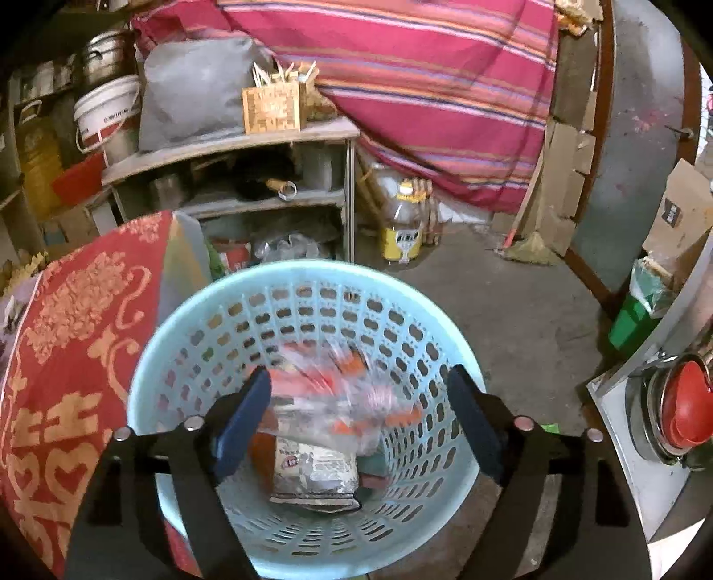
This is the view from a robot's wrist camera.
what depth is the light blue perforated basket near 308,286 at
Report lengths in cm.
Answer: Looks like 25.9 cm.
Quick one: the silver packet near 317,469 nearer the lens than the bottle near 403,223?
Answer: yes
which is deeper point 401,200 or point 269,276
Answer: Point 401,200.
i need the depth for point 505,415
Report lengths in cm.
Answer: Roughly 7.5 cm.
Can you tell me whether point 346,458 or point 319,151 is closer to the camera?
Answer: That's point 346,458.
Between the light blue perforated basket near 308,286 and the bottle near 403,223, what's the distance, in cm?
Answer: I'd say 77.9 cm.
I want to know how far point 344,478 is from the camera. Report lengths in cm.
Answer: 22.7 cm or so.
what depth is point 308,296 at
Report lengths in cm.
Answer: Roughly 26.5 cm from the viewpoint.
